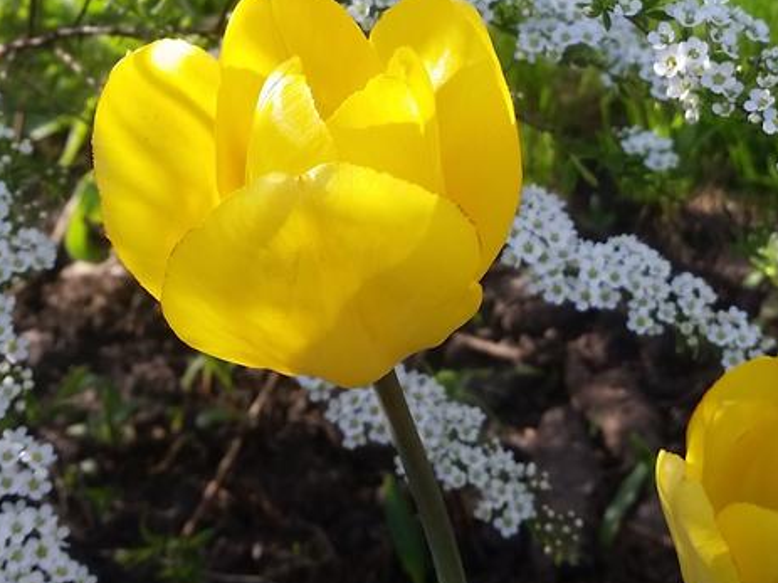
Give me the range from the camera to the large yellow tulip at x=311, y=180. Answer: about 43.2 cm
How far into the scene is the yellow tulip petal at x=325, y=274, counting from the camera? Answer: about 44.3 cm
